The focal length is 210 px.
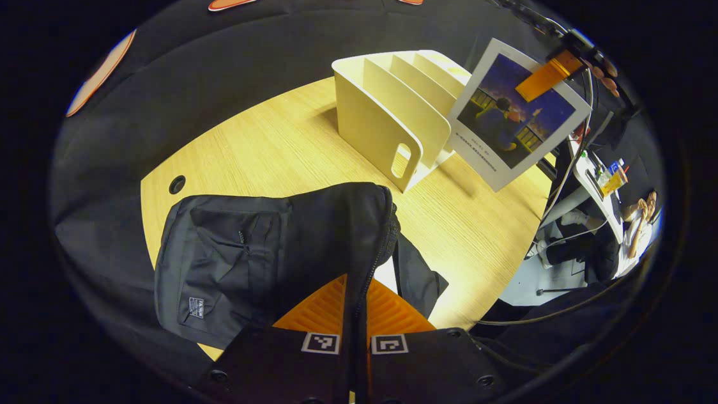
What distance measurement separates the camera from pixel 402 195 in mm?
372

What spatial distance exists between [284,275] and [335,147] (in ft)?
0.97

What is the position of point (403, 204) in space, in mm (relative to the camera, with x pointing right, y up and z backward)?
(81, -5, -364)

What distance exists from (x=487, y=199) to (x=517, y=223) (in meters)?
0.10

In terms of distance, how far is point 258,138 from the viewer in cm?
41.3

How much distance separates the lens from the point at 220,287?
226 millimetres

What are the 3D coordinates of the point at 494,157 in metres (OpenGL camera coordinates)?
(0.222, 0.081, -0.276)

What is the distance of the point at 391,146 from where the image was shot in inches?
12.16

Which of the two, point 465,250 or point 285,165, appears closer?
point 465,250

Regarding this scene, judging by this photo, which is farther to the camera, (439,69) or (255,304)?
(439,69)

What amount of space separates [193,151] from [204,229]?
0.990 ft

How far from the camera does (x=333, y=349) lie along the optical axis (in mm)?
58

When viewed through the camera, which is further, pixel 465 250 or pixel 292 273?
pixel 465 250

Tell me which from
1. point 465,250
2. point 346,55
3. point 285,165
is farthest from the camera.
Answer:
point 346,55

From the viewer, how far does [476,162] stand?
31.2 cm

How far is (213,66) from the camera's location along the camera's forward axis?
262 mm

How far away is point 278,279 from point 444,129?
37.1 centimetres

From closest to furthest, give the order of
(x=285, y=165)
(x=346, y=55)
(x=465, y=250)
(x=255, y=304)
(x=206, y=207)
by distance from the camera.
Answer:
(x=255, y=304)
(x=206, y=207)
(x=465, y=250)
(x=285, y=165)
(x=346, y=55)

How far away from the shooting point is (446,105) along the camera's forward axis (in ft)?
1.11

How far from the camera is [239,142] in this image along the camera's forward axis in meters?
0.41

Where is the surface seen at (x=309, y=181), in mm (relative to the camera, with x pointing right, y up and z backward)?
(-92, 44, -371)

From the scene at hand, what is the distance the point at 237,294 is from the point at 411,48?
0.95 meters

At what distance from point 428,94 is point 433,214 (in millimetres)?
276
